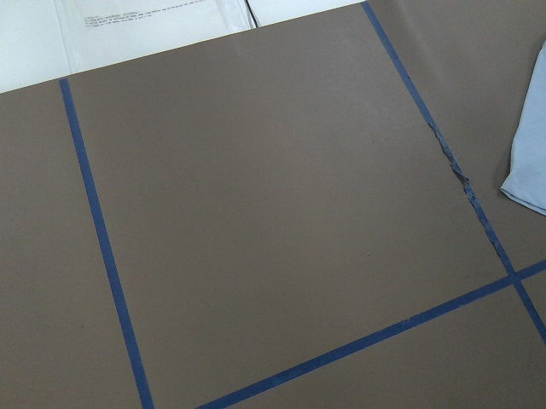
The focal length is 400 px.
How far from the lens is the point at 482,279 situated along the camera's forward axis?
43.1cm

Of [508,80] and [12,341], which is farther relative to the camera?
[508,80]

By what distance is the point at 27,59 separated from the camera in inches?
22.17

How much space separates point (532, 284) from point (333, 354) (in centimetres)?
23.7

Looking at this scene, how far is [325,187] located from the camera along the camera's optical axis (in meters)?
0.451

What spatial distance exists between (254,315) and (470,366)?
0.225 metres

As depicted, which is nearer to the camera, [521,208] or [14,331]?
[14,331]

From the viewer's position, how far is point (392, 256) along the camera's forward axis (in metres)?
0.431

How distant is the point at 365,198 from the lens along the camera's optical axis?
450mm

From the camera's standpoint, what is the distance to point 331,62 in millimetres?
505

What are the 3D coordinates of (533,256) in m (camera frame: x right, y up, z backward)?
(0.292, -0.055, -0.444)

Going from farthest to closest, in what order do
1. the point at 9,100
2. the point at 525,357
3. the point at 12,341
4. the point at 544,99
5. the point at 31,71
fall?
the point at 31,71 → the point at 544,99 → the point at 9,100 → the point at 525,357 → the point at 12,341

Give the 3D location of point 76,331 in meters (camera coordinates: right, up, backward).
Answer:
(-0.190, -0.121, -0.383)

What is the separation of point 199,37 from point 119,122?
0.741 feet

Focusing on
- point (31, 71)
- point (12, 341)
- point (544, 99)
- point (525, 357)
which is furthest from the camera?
point (31, 71)

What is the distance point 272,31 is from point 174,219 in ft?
0.908

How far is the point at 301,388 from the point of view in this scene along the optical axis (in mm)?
383

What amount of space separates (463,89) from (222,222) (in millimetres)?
353

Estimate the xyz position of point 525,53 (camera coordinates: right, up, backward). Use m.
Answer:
(0.342, 0.209, -0.536)

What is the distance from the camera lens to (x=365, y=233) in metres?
0.437

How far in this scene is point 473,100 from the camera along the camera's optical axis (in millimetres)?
504

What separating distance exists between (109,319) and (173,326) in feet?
0.206

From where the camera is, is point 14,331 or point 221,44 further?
point 221,44
